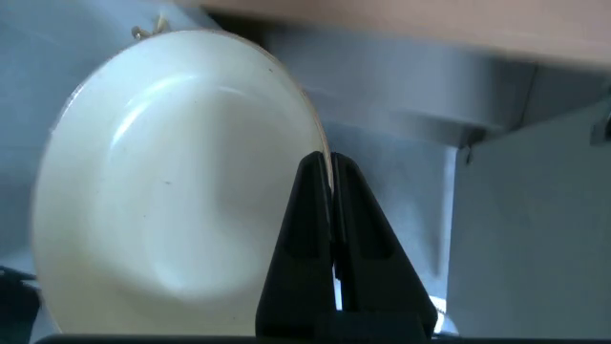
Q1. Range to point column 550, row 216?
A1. Point column 550, row 216 sits about 12.9 inches away.

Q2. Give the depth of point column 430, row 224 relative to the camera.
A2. I'd say 34.5 inches.

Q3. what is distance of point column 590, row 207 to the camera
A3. 10.3 inches.

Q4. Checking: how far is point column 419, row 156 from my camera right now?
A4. Roughly 35.0 inches from the viewpoint.

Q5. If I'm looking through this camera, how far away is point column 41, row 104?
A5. Roughly 24.3 inches.

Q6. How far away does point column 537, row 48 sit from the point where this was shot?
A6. 6.0 inches from the camera.

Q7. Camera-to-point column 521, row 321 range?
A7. That's 15.0 inches.

